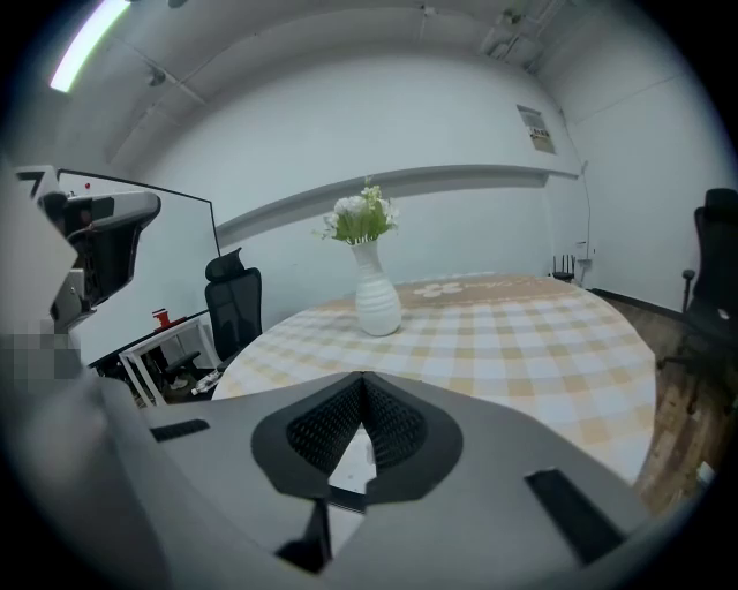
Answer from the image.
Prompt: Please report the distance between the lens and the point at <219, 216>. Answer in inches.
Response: 45.7 in

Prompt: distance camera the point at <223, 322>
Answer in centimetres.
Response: 92.0 cm

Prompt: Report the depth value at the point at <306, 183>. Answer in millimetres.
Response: 1119 mm

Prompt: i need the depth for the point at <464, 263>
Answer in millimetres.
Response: 1350 mm

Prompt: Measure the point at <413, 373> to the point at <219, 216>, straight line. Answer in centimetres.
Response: 178.7 cm

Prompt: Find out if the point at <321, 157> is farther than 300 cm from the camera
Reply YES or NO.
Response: NO

